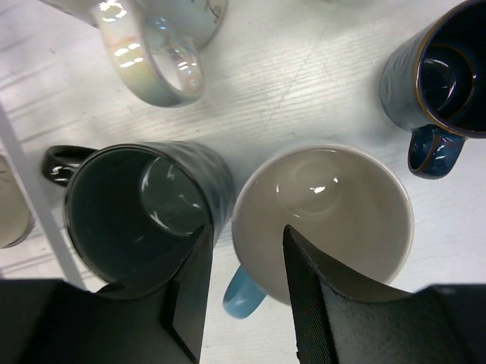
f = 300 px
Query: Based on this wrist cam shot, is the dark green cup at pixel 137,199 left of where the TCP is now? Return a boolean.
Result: True
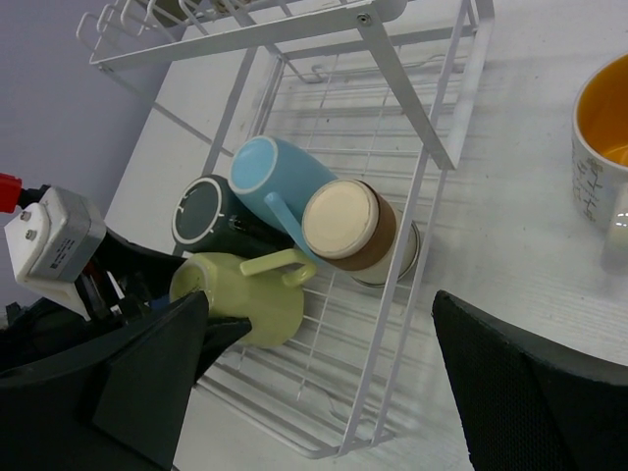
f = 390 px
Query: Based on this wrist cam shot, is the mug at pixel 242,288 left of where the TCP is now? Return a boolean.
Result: True
